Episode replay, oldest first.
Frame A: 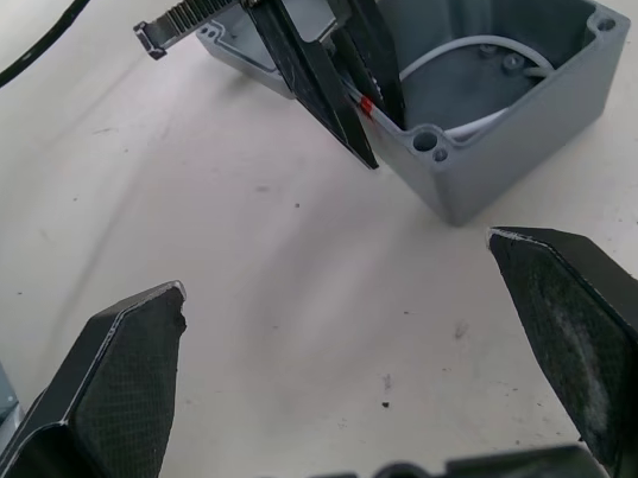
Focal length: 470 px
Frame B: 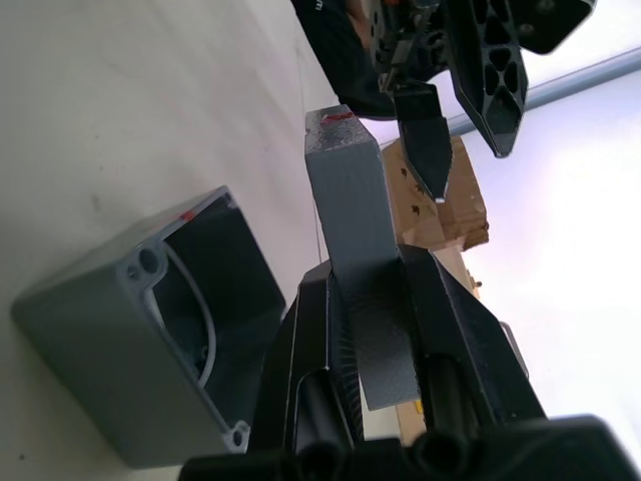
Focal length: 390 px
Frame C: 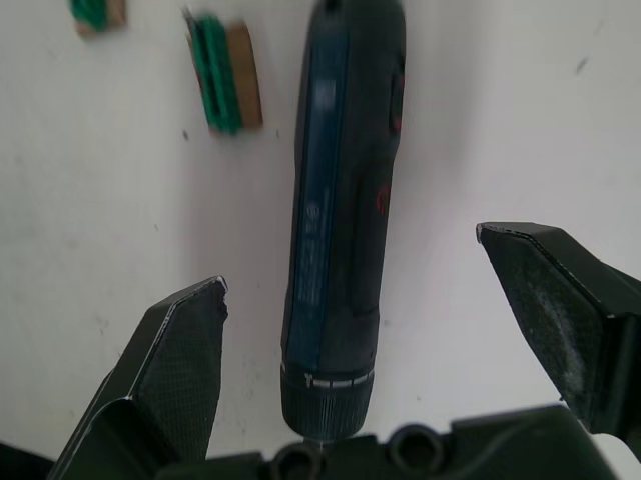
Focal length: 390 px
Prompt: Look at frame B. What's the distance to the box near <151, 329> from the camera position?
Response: Looks like 0.101 m.

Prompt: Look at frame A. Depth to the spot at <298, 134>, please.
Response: Estimated at 0.203 m.

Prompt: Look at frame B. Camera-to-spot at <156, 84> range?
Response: Looks like 0.202 m.

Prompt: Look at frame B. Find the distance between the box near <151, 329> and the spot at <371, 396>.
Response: ~0.060 m

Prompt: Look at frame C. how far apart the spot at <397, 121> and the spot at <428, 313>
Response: Straight line: 0.073 m.

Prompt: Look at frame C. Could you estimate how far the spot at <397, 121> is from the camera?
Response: About 0.127 m from the camera.

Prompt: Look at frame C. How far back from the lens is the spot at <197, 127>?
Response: About 0.165 m.

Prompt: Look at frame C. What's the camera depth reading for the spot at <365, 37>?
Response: About 0.116 m.

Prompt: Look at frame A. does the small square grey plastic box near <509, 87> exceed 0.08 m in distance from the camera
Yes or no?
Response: yes

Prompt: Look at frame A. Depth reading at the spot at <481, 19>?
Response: It's about 0.185 m away.

